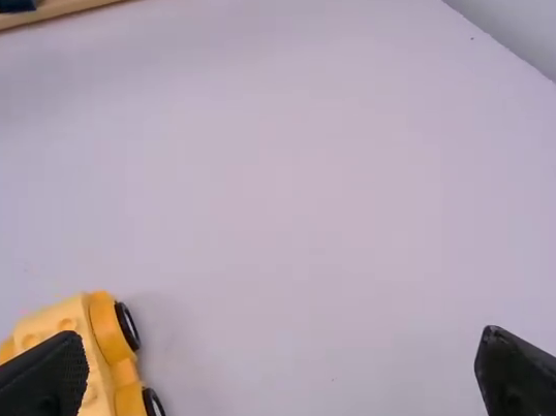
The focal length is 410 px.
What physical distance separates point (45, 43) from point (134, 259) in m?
0.248

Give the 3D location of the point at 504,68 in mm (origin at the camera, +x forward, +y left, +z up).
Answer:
(364, -206, 127)

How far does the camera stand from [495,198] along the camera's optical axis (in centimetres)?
28.2

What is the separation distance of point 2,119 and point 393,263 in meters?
0.309

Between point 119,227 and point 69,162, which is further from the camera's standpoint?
point 69,162

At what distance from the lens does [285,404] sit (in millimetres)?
206

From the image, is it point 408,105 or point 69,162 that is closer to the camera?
point 69,162

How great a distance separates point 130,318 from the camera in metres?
0.221

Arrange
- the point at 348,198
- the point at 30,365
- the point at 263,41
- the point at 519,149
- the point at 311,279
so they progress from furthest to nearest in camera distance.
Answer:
the point at 263,41 > the point at 519,149 > the point at 348,198 > the point at 311,279 > the point at 30,365

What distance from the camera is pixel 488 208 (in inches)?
10.93

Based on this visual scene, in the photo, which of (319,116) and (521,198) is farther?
(319,116)

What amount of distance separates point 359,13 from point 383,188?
0.219 metres

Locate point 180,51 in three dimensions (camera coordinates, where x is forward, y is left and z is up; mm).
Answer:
(362, 88, 142)

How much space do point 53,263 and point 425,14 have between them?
0.403 metres

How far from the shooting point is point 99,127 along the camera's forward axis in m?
0.308

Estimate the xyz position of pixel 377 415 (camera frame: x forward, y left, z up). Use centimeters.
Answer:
(20.5, -5.0, -10.5)

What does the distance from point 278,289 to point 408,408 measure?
0.092 metres

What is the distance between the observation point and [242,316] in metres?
0.231

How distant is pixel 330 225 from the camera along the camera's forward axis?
0.266 metres

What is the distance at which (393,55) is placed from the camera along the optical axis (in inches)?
14.54

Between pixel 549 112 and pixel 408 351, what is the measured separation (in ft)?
0.816

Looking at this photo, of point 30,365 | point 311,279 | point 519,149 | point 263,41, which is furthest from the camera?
point 263,41

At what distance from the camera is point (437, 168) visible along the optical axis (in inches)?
11.64
